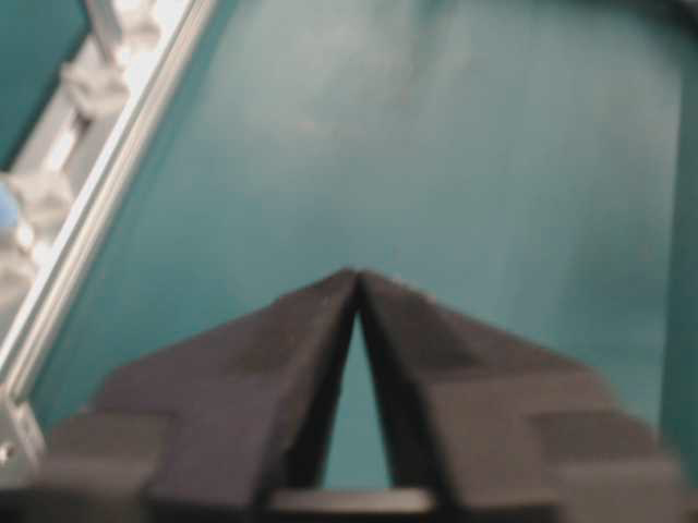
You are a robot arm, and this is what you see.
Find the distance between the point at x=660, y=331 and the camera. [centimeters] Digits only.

26.5

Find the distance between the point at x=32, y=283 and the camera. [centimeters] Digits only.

23.5

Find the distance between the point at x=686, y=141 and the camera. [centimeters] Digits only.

30.3

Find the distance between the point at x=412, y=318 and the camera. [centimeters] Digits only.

10.5

